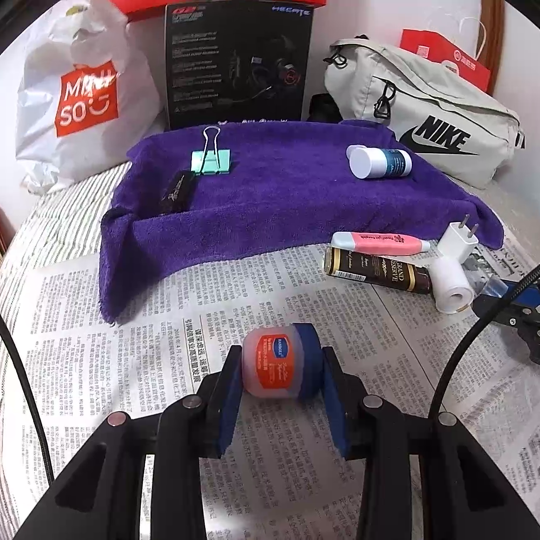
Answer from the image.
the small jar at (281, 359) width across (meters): 0.035
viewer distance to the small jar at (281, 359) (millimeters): 105
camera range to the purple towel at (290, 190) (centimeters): 22.4
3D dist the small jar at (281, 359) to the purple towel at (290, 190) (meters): 0.170
